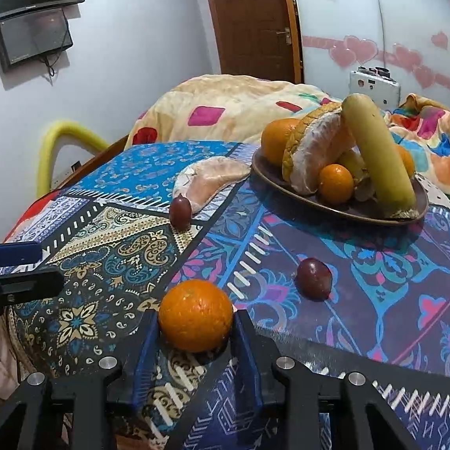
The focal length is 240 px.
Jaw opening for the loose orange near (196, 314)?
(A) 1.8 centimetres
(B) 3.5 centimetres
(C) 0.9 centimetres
(B) 3.5 centimetres

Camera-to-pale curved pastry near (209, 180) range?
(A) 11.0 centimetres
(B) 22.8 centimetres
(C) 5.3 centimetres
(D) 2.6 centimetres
(B) 22.8 centimetres

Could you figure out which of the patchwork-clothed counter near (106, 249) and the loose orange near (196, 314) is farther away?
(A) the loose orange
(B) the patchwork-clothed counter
(B) the patchwork-clothed counter

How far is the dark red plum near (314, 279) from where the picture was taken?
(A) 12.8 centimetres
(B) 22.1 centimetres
(A) 12.8 centimetres

